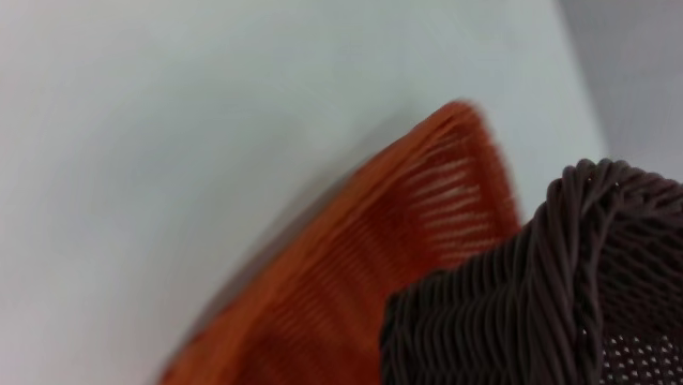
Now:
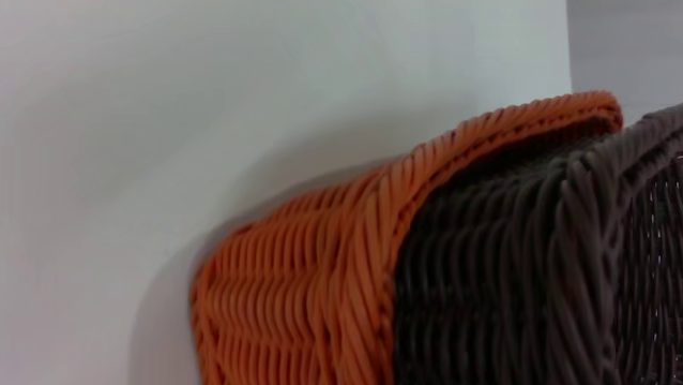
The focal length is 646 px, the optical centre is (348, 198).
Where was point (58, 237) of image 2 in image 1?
[18, 358]
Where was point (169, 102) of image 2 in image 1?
[85, 252]
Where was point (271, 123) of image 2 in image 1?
[179, 237]
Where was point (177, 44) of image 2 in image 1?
[84, 214]
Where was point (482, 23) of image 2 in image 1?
[411, 76]
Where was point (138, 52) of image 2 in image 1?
[55, 230]
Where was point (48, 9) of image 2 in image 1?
out of view
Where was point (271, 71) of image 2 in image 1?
[172, 201]
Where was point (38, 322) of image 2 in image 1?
out of view
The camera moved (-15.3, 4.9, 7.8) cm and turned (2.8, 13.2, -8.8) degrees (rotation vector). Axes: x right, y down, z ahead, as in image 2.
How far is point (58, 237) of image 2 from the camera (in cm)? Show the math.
In image 1: (18, 358)
Lens distortion: small
Corrected for the turn = (18, 358) rotated by (-2.8, -13.2, 8.8) degrees = (-234, 348)
Shift in x = -234 − 58 = -292 px
Pixels from centre = -234 − 348 = -582 px
Depth = (focal length × move right − pixels from centre × move ahead) ÷ shift = (646 × (-15.3) − (-582) × 7.8) ÷ (-292) = (-9883.8 − (-4539.6)) ÷ (-292) = -5344.2 ÷ (-292) = 18.3 cm
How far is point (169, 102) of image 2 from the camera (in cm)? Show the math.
In image 1: (85, 252)
Lens distortion: small
Corrected for the turn = (85, 252) rotated by (-2.8, -13.2, 8.8) degrees = (-120, 234)
Shift in x = -120 − 169 = -289 px
Pixels from centre = -120 − 348 = -468 px
Depth = (focal length × move right − pixels from centre × move ahead) ÷ shift = (646 × (-15.3) − (-468) × 7.8) ÷ (-289) = (-9883.8 − (-3650.4)) ÷ (-289) = -6233.4 ÷ (-289) = 21.6 cm
